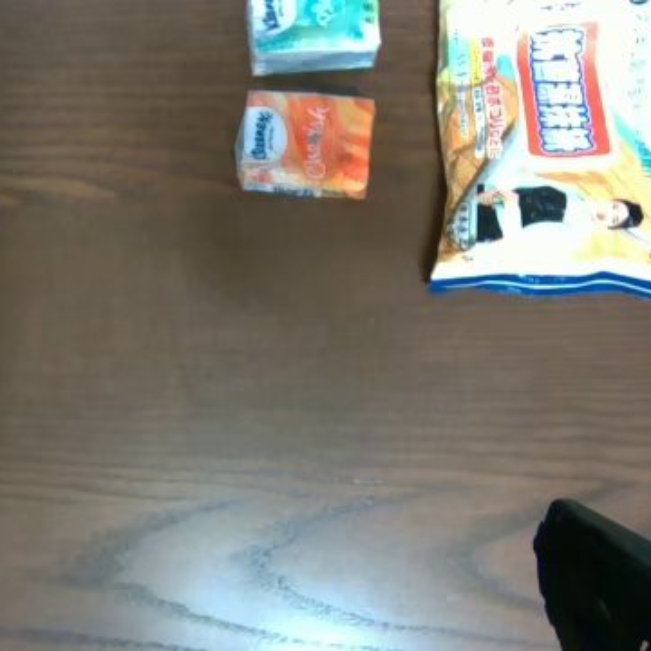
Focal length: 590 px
The TCP must translate sideways to align with the orange Kleenex pack @ (306,129), by 0.032 m right.
The sideways and vertical offset from the gripper's axis to the mint-green packet @ (310,35) is 0.034 m right and 0.074 m up.
Only counting the approach direction, the orange Kleenex pack @ (306,129) is forward of the fingertip plane by 0.270 m.
